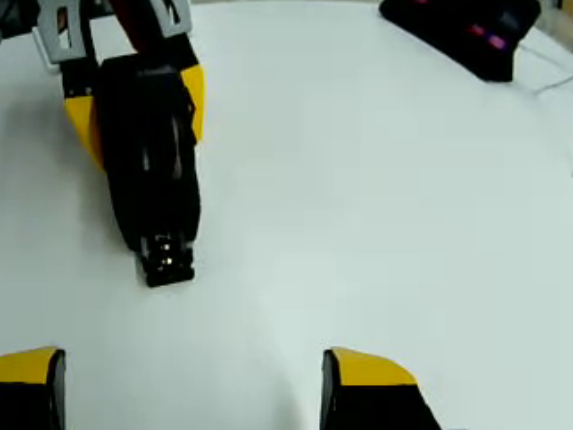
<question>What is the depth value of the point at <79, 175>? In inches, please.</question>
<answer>9.1 in from the camera.</answer>
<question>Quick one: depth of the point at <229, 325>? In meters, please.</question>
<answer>About 0.176 m.</answer>
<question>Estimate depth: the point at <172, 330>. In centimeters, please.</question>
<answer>That's 17.0 cm.</answer>
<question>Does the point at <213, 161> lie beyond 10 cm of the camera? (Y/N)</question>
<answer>Y.</answer>
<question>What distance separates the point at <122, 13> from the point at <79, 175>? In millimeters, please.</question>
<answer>My estimate is 121 mm.</answer>
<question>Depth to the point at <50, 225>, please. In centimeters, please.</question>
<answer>Depth: 19.9 cm.</answer>
